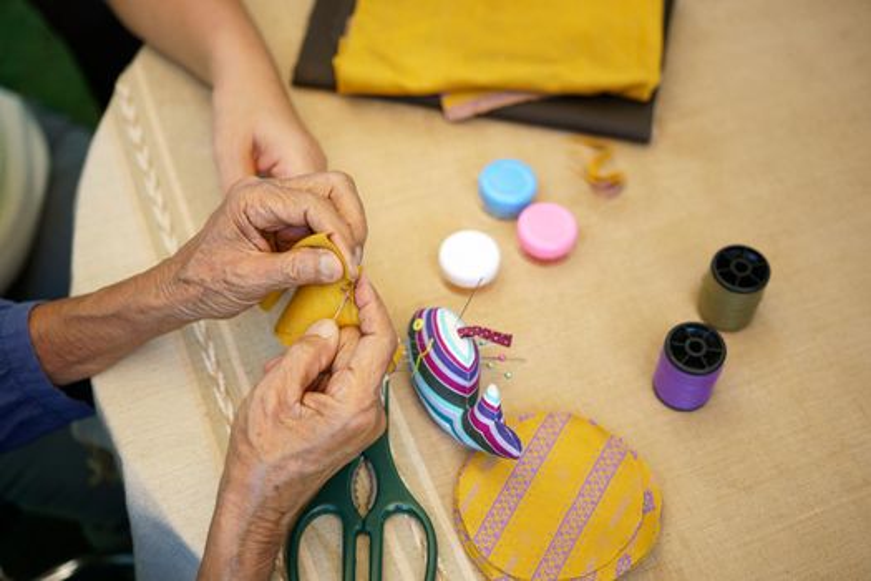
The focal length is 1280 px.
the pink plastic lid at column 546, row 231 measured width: 3 cm
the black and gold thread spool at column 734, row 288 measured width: 3 cm
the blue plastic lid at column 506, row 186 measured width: 3 cm
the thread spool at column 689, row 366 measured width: 3 cm
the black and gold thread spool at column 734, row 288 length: 5 cm
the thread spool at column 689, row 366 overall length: 5 cm
